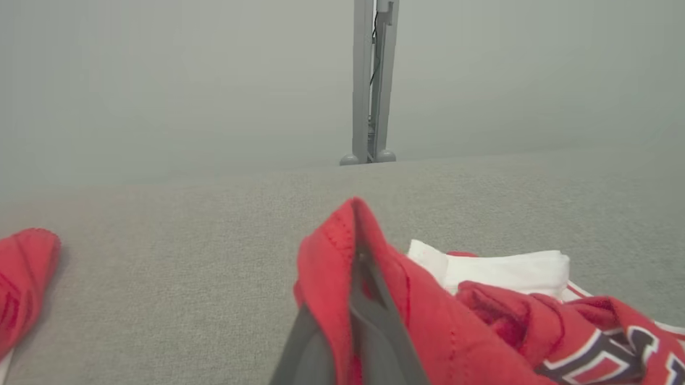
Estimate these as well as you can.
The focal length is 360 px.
camera range to the spot at pixel [600, 176] (inches):
15.3
lens-to-spot at pixel [565, 115] distance (inches):
28.8
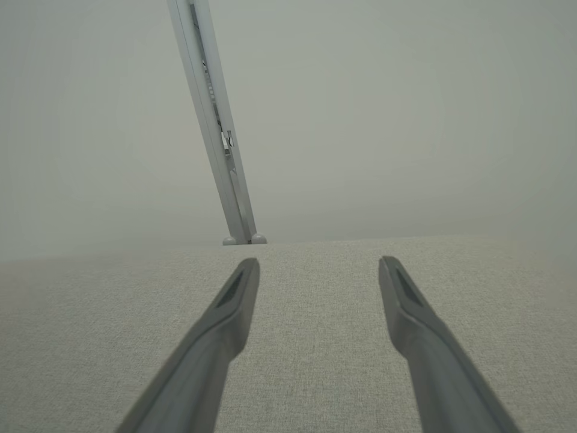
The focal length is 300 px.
camera range to the spot at pixel [109, 382] (inches):
10.1
lens-to-spot at pixel [514, 26] distance (inches):
19.9
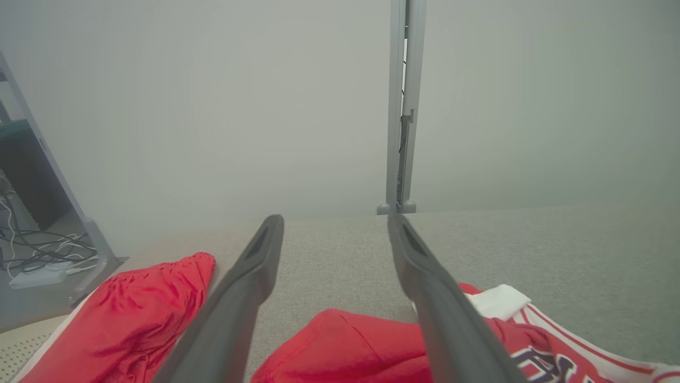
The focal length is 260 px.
camera range to the jersey located at [361, 346] (inches):
8.1
lens-to-shorts located at [138, 314] distance (inches):
10.2
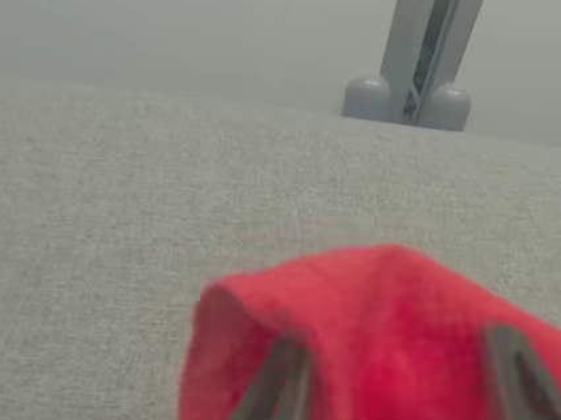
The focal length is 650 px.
camera range to the spot at pixel [65, 117] (inches):
10.9
lens-to-spot at pixel [444, 231] distance (inches):
9.5
